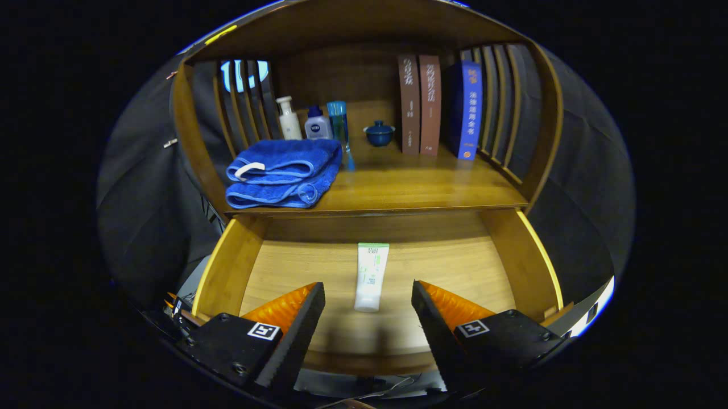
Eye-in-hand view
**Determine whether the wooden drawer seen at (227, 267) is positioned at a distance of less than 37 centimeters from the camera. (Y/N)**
Y

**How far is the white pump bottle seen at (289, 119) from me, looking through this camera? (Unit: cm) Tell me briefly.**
Maybe 35.1 centimeters.

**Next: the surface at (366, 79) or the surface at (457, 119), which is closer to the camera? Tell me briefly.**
The surface at (457, 119).

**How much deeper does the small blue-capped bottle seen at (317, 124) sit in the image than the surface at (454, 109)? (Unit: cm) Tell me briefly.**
It's 6.7 centimeters farther away.

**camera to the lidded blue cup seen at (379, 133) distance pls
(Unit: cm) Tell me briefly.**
Somewhere near 38.2 centimeters.

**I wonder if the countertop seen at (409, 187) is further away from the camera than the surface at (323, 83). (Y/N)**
N

